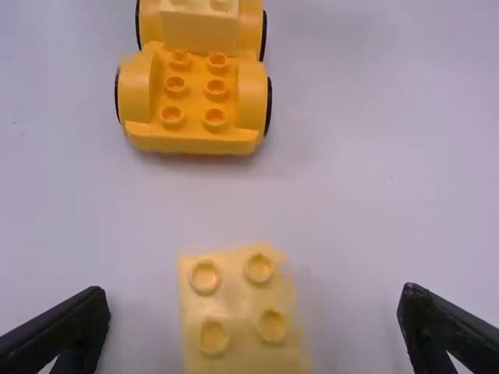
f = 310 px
In gripper coordinates, how is the paler block at pixel <200, 29> offset from the fingertips? Use centimetres. Number only. Use signs: + is left and down and forward. 2.2, -7.8, 7.4
how much to nudge the hand left or right for the loose block at pixel <243, 312>
Use centimetres. Number only. Count left as positive. 0.3
